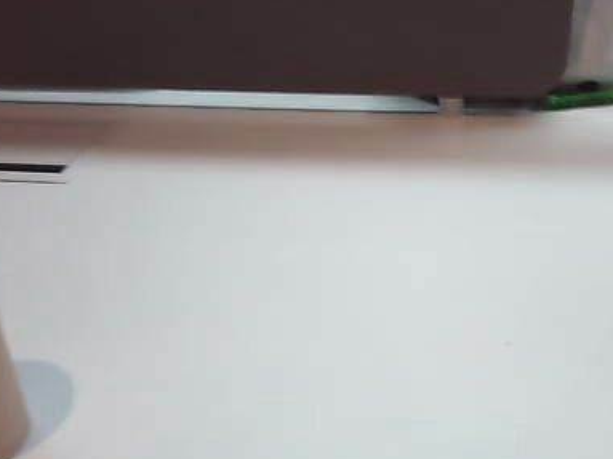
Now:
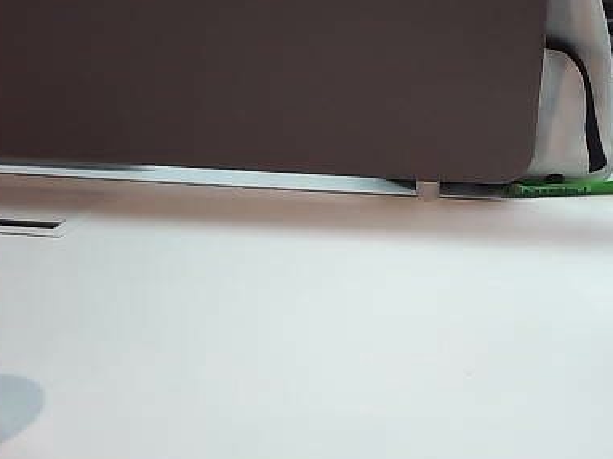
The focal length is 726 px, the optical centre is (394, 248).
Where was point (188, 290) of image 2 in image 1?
[207, 247]
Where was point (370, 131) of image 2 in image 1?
[388, 47]
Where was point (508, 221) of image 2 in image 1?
[539, 142]
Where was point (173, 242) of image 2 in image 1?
[187, 185]
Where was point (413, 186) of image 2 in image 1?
[435, 102]
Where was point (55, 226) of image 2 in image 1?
[61, 169]
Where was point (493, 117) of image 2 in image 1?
[524, 27]
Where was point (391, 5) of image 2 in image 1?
out of view
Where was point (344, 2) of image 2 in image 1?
out of view
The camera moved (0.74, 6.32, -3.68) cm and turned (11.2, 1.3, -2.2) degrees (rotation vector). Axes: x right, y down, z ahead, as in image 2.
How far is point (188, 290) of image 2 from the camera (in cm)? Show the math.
In image 1: (207, 247)
Lens distortion: small
Corrected for the turn = (207, 247) rotated by (-11.2, -1.3, 2.2) degrees = (183, 383)
Shift in y = 383 − 290 = 93 px
Pixels from centre = 383 − 248 = 135 px
Depth = (focal length × move down − pixels from centre × move ahead) / shift = (726 × 6.32 − 135 × (-3.68)) / 93 = (4588.32 − (-496.8)) / 93 = 5085.12 / 93 = 54.7 cm
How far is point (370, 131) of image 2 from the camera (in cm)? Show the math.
In image 1: (388, 47)
Lens distortion: small
Corrected for the turn = (388, 47) rotated by (-11.2, -1.3, 2.2) degrees = (377, 193)
Shift in y = 193 − 131 = 62 px
Pixels from centre = 193 − 248 = -55 px
Depth = (focal length × move down − pixels from centre × move ahead) / shift = (726 × 6.32 − (-55) × (-3.68)) / 62 = (4588.32 − 202.4) / 62 = 4385.92 / 62 = 70.7 cm
